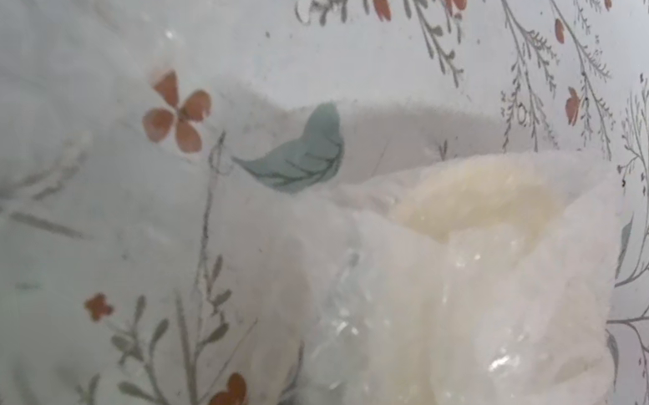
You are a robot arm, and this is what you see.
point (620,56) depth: 231 millimetres
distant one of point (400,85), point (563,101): point (563,101)
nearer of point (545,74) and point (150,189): point (150,189)
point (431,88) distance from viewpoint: 140 millimetres
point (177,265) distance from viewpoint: 90 millimetres
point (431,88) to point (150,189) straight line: 77 millimetres
